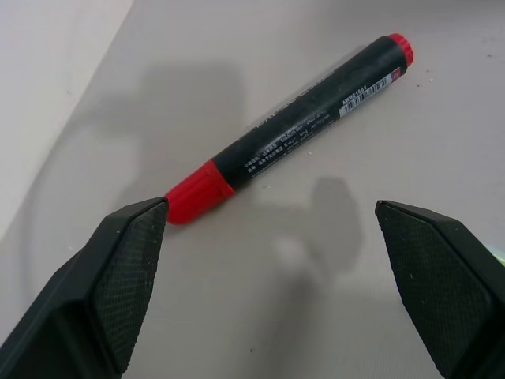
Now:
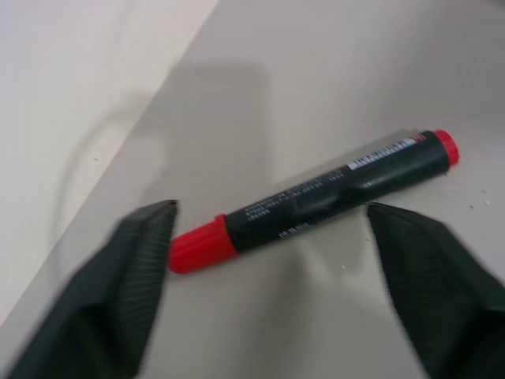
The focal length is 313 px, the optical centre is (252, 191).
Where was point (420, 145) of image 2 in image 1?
[377, 42]
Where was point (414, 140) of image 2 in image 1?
[372, 40]
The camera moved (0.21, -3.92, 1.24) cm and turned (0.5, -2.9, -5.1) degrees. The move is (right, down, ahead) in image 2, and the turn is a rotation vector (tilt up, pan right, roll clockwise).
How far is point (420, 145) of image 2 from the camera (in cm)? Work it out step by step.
Same point in image 1: (377, 42)
Lens distortion: small
Without the rotation = (377, 42) rotated by (-0.5, 2.9, 5.1) degrees = (408, 55)
Shift in y = 55 - 145 = -90 px
Pixels from centre = 55 - 191 = -136 px
Depth = (focal length * move down - pixels from centre * move ahead) / shift = (313 * (-3.92) - (-136) * 1.24) / (-90) = (-1226.96 - (-168.64)) / (-90) = -1058.32 / (-90) = 11.8 cm
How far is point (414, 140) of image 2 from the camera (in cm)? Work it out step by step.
Same point in image 1: (372, 40)
Lens distortion: small
Without the rotation = (372, 40) rotated by (-0.5, 2.9, 5.1) degrees = (403, 52)
Shift in y = 52 - 140 = -88 px
Pixels from centre = 52 - 191 = -139 px
Depth = (focal length * move down - pixels from centre * move ahead) / shift = (313 * (-3.92) - (-139) * 1.24) / (-88) = (-1226.96 - (-172.36)) / (-88) = -1054.6 / (-88) = 12.0 cm
